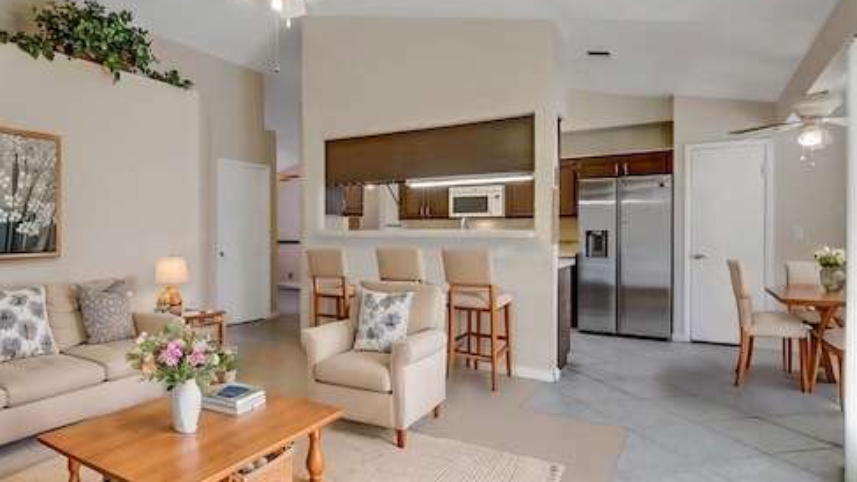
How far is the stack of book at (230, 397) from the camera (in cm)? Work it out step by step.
Edge pixels: (202, 397), (265, 403)
Physical span: about 29.7 cm
Span in the image = sqrt((265 - 202)^2 + (403 - 397)^2) = 63 px
Focal length: about 530 px
Depth = focal length * physical span / span in the image = 530 * 29.7 / 63 = 249.9 cm
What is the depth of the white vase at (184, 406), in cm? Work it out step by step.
Edge pixels: (185, 380), (191, 433)
Physical span: about 22.4 cm
Span in the image = sqrt((191 - 185)^2 + (433 - 380)^2) = 53 px
Depth = focal length * physical span / span in the image = 530 * 22.4 / 53 = 224.0 cm
